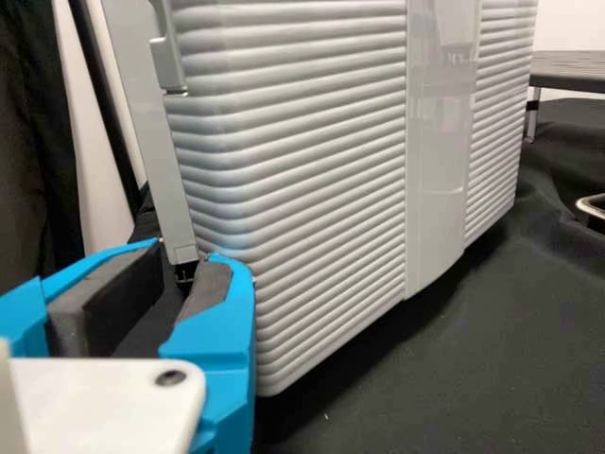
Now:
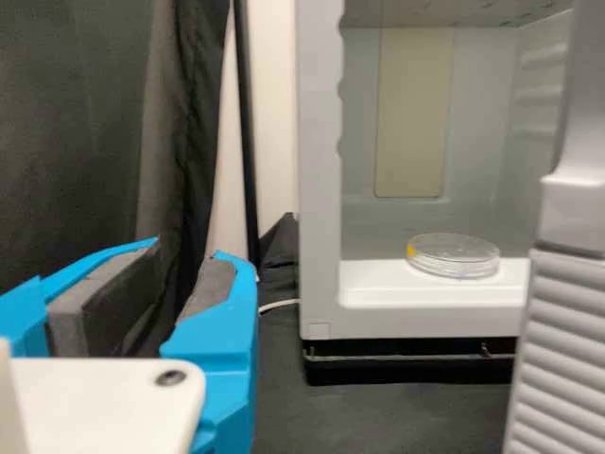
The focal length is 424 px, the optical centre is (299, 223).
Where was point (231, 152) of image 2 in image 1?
[83, 97]
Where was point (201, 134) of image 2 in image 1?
[42, 80]
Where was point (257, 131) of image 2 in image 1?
[108, 69]
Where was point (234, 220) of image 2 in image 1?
[106, 172]
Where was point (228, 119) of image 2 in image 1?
[70, 59]
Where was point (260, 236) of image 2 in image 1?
[139, 184]
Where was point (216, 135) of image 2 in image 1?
[60, 79]
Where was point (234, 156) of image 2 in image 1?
[88, 100]
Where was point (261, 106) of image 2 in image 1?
[106, 39]
